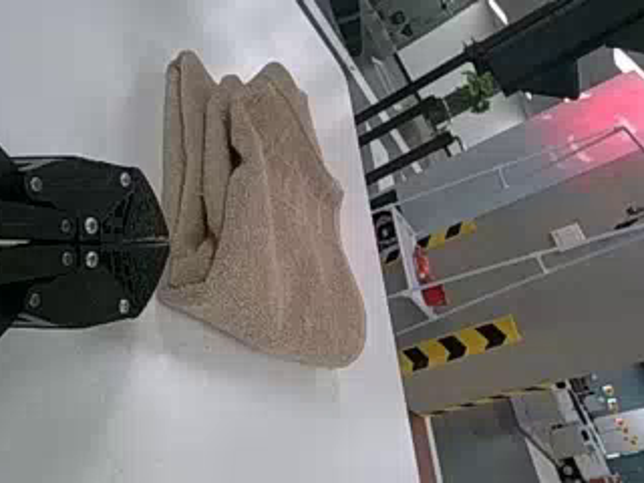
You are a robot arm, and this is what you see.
Give me the range from the camera to the spot at column 180, row 399. Answer in centimetres. A rough figure will do. Write numbers in words.

twenty-three centimetres

Tell me the distance between the camera and the spot at column 536, row 335. Answer in centimetres. A rough figure will do. Write numbers in words.

two hundred two centimetres

Which is closer to the camera if you compare the spot at column 331, row 147 and the spot at column 628, row 278?

the spot at column 331, row 147

depth of the spot at column 570, row 266
Answer in centimetres. A rough figure will do. Write numbers in words.

one hundred ninety-nine centimetres

Is it more than 90 centimetres from the camera to the spot at column 481, row 71?

yes

What is the Euclidean distance between the spot at column 331, row 147 and the spot at column 570, row 266 in centimetres? A rough figure will do. Write numbers in words.

one hundred seventy-nine centimetres

Tell me the distance between the camera and the spot at column 514, row 286. Answer in centimetres. A rough figure will do. Write numbers in words.

one hundred ninety-seven centimetres

